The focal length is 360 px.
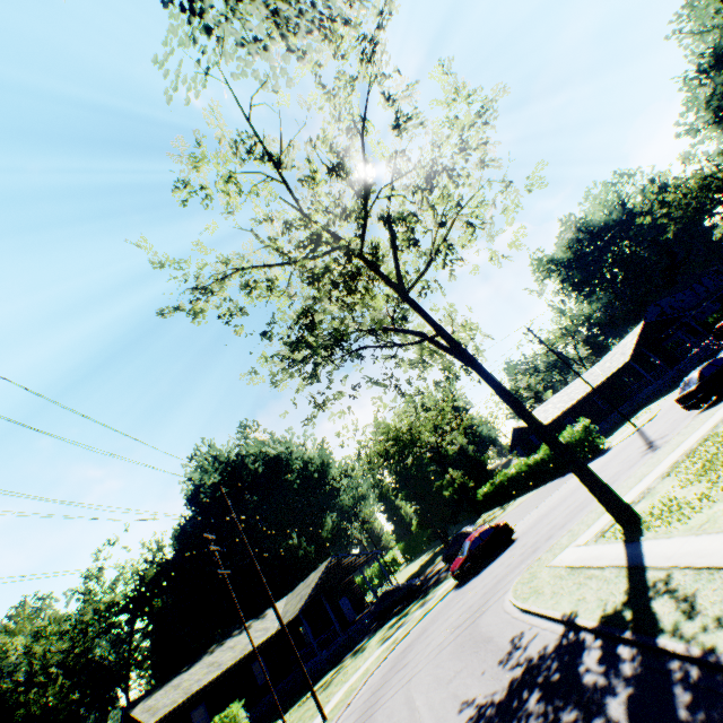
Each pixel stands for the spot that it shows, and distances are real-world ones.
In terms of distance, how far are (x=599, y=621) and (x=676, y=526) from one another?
12.7 feet

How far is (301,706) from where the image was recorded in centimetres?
2203

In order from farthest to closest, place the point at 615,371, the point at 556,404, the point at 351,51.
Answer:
1. the point at 556,404
2. the point at 615,371
3. the point at 351,51

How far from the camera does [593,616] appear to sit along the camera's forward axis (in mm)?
8414

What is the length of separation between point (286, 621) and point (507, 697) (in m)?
28.1

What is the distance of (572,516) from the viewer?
719 inches

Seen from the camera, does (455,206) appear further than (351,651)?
No

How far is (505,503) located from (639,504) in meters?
38.8

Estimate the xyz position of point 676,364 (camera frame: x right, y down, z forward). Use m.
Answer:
(37.40, 0.34, 42.97)

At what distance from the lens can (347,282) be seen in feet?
50.6

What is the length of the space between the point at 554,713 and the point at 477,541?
1754cm

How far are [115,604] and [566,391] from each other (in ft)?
193

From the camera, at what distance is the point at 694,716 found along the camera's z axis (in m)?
4.80

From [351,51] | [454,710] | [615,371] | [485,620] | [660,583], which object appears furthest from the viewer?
[615,371]

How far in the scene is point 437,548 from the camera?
59.3m

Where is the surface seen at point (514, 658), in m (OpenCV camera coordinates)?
(4.03, 7.80, 9.51)

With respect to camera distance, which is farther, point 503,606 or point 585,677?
point 503,606

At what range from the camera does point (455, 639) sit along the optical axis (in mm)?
13797

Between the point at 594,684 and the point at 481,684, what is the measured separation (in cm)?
397

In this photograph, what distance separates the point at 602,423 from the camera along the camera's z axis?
41.3 metres

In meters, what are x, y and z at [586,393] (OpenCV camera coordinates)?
(26.01, 3.72, 41.72)

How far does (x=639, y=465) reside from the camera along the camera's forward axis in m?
17.5

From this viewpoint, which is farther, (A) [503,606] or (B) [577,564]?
(A) [503,606]
